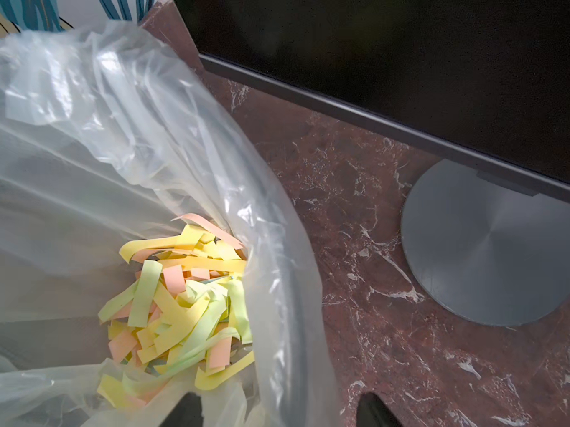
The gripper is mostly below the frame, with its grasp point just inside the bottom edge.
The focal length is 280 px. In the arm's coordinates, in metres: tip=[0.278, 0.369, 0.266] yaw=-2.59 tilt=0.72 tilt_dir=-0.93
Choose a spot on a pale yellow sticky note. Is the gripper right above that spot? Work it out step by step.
Pale yellow sticky note: pixel (206, 381)
Spot straight below the gripper: (296, 348)
Gap right in the picture ≈ -0.080 m
Gap up in the picture ≈ -0.023 m
Picture right, in the arm's axes = (cos(yaw), sin(yaw)) = (cos(-2.59), sin(-2.59)) = (-0.852, -0.524)
Picture up, in the arm's axes = (-sin(yaw), cos(yaw)) = (0.524, -0.852)
Move = gap right · picture right + gap up · picture up = -0.080 · (-0.852, -0.524) + (-0.023) · (0.524, -0.852) = (0.056, 0.062) m
Target = tip + move = (0.278, 0.369) + (0.056, 0.062) = (0.334, 0.431) m
Length of the move = √(0.056² + 0.062²) = 0.084 m
Lined up (within 0.02 m)? 0.084 ≥ 0.02, so no
